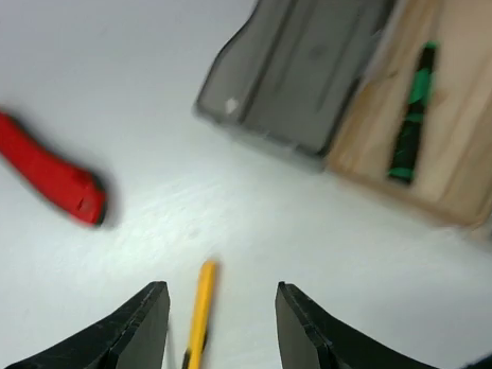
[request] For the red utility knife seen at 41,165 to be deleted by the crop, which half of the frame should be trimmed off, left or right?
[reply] left
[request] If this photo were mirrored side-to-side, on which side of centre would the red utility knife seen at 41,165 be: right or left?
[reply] right
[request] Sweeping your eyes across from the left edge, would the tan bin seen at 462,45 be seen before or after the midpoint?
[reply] after
